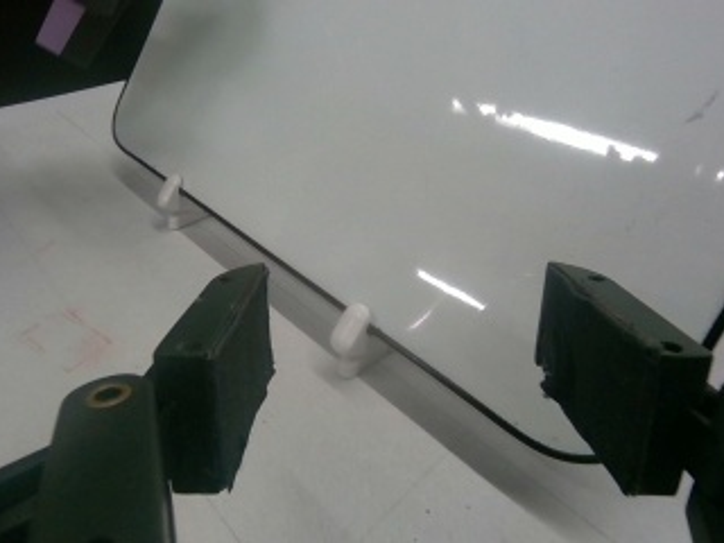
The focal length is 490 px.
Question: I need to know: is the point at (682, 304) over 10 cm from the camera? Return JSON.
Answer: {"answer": true}

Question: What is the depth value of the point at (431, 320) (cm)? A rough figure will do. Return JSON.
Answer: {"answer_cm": 20}

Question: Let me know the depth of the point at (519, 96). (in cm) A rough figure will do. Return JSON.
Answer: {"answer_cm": 19}

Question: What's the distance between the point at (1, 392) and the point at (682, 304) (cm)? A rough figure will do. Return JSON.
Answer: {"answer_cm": 27}

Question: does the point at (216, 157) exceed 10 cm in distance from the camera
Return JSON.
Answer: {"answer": true}

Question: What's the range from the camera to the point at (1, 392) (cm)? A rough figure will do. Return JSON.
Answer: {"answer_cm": 22}

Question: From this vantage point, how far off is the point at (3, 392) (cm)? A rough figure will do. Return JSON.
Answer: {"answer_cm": 22}

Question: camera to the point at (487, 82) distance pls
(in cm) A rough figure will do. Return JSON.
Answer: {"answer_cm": 20}

